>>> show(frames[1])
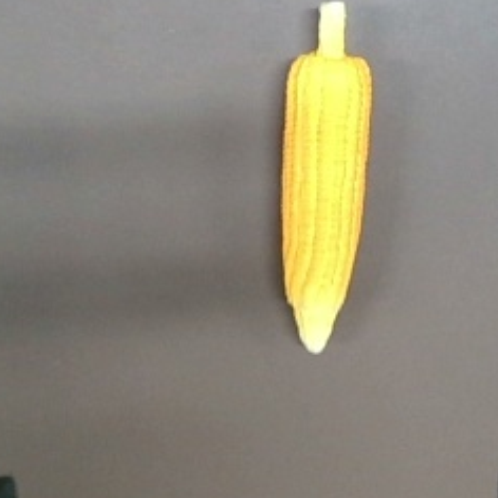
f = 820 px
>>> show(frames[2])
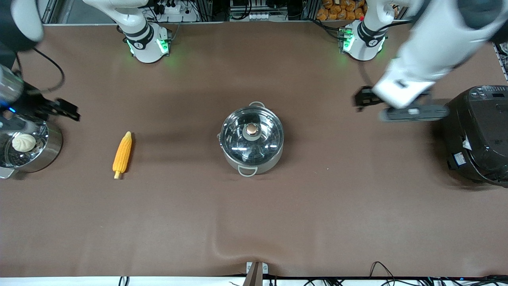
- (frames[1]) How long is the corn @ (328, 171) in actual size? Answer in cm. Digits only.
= 20.7
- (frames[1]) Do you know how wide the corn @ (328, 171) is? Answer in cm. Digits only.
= 4.7
